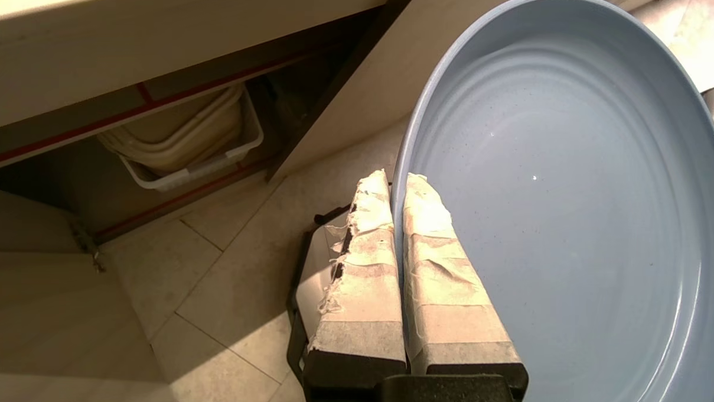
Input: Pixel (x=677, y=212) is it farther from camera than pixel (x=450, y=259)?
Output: yep
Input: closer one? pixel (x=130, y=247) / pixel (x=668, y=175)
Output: pixel (x=668, y=175)
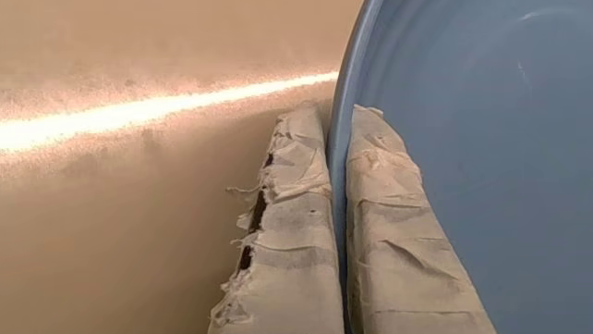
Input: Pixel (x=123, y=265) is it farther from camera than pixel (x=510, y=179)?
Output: yep
